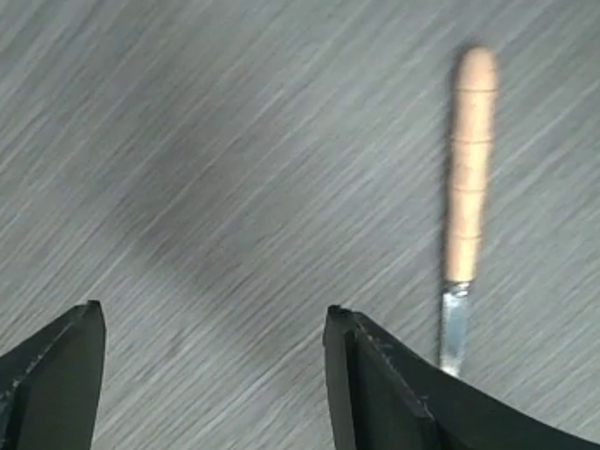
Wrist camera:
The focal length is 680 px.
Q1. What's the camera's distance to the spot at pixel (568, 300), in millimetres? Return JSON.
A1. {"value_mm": 244}

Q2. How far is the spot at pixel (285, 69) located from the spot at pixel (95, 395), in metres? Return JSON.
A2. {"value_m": 0.12}

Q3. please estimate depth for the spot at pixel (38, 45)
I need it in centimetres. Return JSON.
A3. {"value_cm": 21}

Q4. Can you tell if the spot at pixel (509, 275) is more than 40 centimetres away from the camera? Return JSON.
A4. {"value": false}

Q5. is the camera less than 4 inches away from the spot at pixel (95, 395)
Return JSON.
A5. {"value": false}

